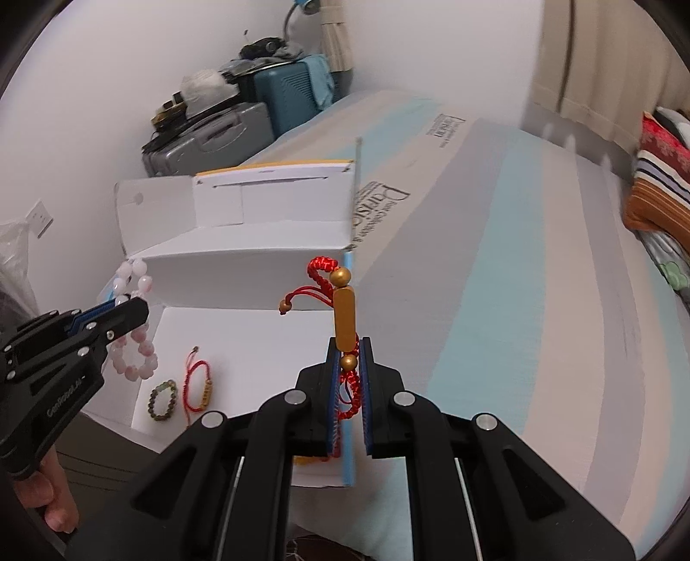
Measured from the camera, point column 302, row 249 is 285 mm away.
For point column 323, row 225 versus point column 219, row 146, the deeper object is point column 219, row 146.
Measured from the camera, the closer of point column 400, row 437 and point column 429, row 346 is point column 400, row 437.
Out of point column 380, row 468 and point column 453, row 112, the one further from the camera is point column 453, row 112.
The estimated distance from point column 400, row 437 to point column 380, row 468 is 243 mm.
